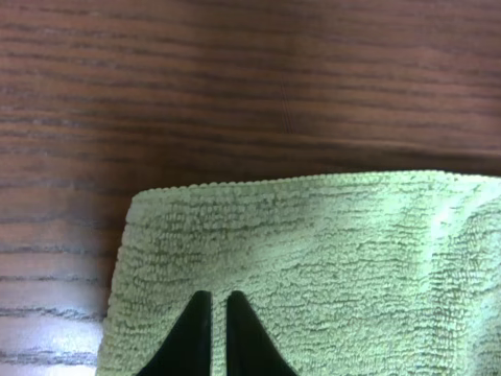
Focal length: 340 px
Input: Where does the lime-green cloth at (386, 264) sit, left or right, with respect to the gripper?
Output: Right.
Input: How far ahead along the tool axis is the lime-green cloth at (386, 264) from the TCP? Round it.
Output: 0.03 meters.
